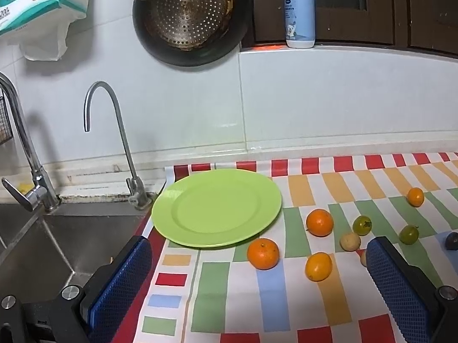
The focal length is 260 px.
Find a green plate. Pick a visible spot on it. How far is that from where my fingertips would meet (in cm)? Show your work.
Where the fingertips would meet: pixel (258, 231), depth ≈ 13.1 cm
Green plate: pixel (216, 208), depth ≈ 43.4 cm
Ahead = object depth - fingertip depth = 43.4 - 13.1 = 30.3 cm
Right of the fingertips ≈ -7.3 cm
Down from the fingertips ≈ 4.0 cm
Total distance = √(ahead² + right² + down²) = √(30.3² + (-7.3)² + 4.0²) = 31.4 cm
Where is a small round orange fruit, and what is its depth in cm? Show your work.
Pixel: (263, 251)
Edge pixels: (247, 254), (279, 254)
Span in the image = 279 - 247 = 32 px
True span ≈ 4.0 cm
Distance = focal length × true span / span in the image = 260 × 4.0 / 32 = 32.5 cm
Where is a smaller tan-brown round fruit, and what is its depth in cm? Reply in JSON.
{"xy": [350, 242], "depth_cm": 32.1}
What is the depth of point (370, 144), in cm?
54.2
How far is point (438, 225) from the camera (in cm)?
34.5
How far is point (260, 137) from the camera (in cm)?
54.1
